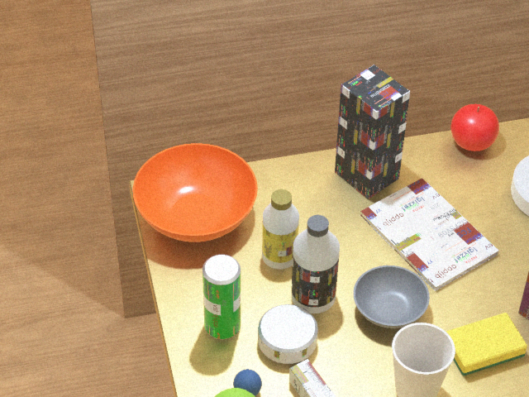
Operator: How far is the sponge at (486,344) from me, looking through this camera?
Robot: 1.90 m
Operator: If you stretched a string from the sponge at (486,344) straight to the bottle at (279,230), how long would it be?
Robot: 0.34 m
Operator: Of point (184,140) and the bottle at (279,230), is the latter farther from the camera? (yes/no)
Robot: No
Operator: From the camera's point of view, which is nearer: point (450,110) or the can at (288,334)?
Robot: The can at (288,334)
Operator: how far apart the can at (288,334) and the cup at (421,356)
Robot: 0.19 m
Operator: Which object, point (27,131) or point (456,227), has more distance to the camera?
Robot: Point (27,131)
